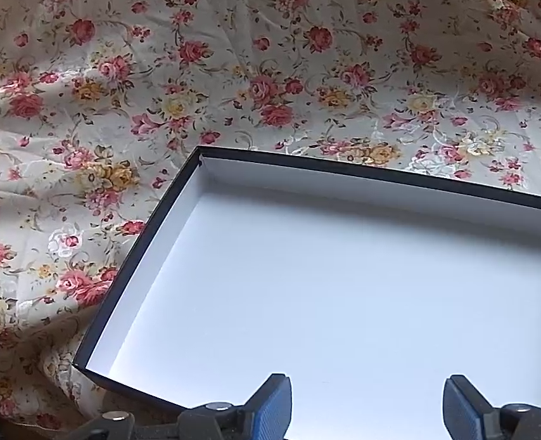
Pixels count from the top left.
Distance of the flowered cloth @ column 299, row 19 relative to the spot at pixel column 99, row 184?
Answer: That's roughly 23.7 centimetres.
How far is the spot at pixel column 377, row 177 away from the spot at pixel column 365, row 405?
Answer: 16.6 centimetres or so.
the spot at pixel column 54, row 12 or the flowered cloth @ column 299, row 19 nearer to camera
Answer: The spot at pixel column 54, row 12.
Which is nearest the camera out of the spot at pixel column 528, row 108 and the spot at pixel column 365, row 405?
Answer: Going with the spot at pixel column 365, row 405.
